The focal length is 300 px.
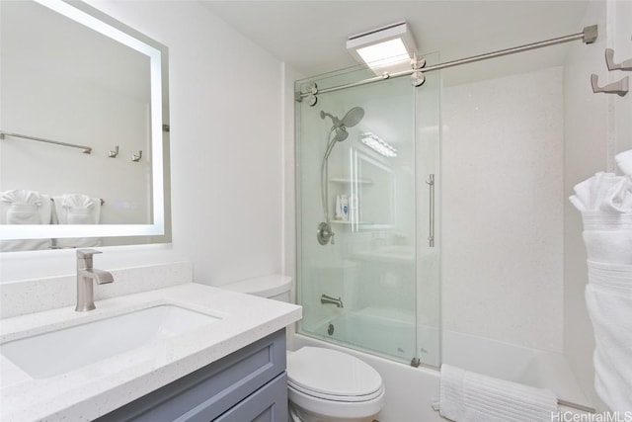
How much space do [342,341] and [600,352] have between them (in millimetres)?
1473

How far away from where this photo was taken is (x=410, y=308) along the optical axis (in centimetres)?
190

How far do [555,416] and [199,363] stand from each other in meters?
1.53

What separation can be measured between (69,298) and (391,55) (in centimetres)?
193

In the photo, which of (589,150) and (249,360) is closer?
(249,360)

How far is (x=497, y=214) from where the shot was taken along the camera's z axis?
7.31 feet

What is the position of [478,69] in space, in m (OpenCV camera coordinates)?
(1.13, -0.98, 2.10)

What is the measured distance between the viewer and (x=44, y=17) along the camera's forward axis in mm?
982

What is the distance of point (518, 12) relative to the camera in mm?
1507

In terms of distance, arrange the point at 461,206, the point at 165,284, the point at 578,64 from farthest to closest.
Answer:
the point at 461,206, the point at 578,64, the point at 165,284

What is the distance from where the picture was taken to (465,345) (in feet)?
7.24

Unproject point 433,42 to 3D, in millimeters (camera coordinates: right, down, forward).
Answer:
(691, -998, 1786)

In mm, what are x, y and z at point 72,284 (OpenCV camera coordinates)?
(-801, 241, 995)

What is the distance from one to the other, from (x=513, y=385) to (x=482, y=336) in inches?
34.7

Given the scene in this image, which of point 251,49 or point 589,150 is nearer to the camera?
point 589,150

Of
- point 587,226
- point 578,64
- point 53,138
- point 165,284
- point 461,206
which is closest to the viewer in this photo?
point 587,226

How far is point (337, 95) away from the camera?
212 cm

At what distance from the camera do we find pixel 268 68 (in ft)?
6.46

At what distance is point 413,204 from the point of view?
1908 mm

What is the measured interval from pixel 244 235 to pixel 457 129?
5.97 feet

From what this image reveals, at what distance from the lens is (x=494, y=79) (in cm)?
224

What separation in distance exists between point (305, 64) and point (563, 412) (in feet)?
7.75

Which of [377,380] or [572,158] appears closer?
[377,380]
